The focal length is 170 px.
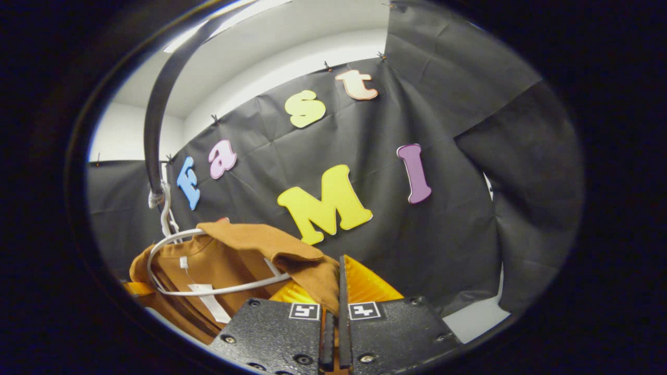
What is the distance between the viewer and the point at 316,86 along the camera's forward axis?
32.97 inches

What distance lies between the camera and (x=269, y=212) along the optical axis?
743 millimetres

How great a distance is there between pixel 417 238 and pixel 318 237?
48.3 cm

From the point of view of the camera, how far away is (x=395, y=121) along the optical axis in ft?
2.500

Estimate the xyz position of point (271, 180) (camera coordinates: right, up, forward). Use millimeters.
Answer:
(-308, 58, 762)

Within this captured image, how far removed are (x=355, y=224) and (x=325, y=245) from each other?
170 mm

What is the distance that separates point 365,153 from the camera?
0.764 m

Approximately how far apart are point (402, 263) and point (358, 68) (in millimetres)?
1358

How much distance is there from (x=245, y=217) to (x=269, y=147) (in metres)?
0.430

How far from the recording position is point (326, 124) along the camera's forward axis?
799mm

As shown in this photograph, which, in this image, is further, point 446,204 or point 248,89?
point 248,89

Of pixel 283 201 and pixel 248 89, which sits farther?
pixel 248 89

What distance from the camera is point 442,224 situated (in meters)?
0.728

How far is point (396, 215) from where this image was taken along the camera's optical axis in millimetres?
723

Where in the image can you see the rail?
(153,130)

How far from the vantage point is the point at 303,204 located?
0.736 m

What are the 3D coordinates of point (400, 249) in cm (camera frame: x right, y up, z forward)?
(31.9, -31.9, 72.0)
